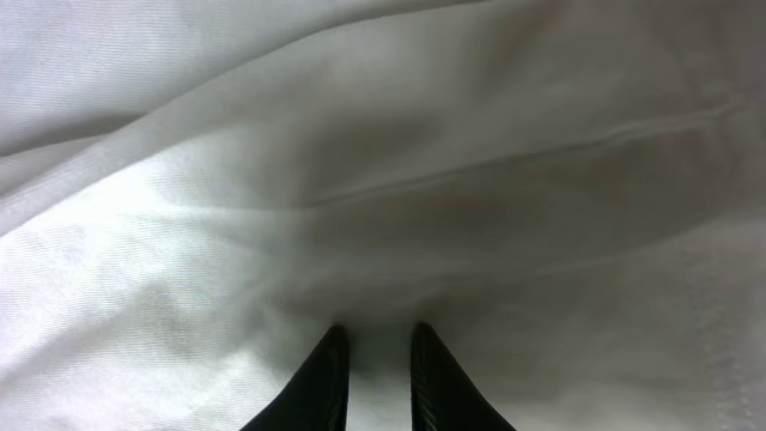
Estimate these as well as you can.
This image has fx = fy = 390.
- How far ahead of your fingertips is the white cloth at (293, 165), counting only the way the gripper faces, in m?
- Still 0.017 m.
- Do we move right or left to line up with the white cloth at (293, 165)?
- It's left for the white cloth at (293, 165).
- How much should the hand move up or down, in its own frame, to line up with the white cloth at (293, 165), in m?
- Go 0.043 m up.
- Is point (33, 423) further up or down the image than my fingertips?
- In the image, point (33, 423) appears further down.
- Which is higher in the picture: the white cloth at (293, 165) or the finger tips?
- The white cloth at (293, 165) is higher in the picture.
